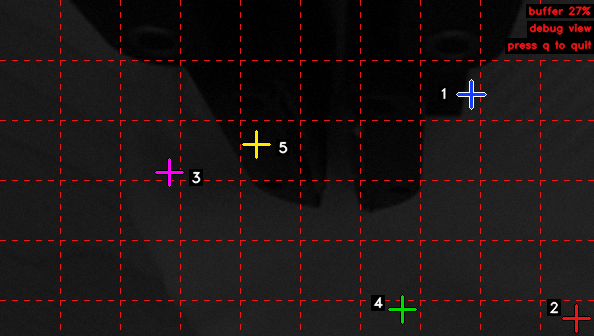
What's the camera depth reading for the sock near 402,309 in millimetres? About 121 millimetres
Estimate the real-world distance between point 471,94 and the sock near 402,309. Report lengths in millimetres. About 44 millimetres
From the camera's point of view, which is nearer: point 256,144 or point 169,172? Point 256,144
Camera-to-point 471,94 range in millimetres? About 97 millimetres
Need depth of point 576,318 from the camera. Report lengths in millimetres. About 120 millimetres
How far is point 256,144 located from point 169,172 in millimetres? About 29 millimetres
